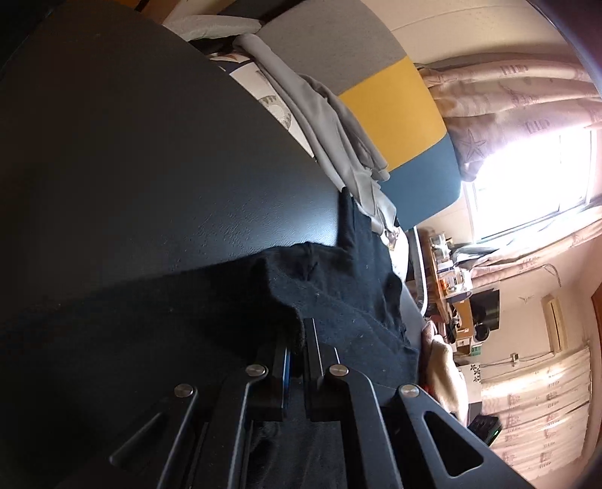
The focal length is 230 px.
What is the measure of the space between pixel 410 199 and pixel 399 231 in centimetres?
17.3

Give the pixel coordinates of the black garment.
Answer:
[331, 293]

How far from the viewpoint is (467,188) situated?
1.12 m

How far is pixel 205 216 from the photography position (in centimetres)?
15.9

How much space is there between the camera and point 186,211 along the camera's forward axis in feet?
0.48

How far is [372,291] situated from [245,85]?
50.1cm

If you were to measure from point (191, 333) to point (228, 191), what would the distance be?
11.7 centimetres

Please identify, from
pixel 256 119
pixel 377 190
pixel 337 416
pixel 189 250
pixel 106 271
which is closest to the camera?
pixel 337 416

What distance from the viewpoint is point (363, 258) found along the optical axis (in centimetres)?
33.6

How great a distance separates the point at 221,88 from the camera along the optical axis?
21.0 centimetres

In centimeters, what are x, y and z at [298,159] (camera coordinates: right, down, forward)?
(0.4, -14.0, 29.4)

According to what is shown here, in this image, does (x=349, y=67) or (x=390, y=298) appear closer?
(x=390, y=298)

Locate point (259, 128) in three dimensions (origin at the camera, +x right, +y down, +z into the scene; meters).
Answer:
(-0.044, -0.162, 0.244)

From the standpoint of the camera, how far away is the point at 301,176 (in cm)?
28.5

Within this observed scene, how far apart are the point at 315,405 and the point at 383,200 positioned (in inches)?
33.40

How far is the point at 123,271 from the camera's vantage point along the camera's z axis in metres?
0.10

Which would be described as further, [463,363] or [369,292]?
[463,363]

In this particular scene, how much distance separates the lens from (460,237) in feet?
4.72
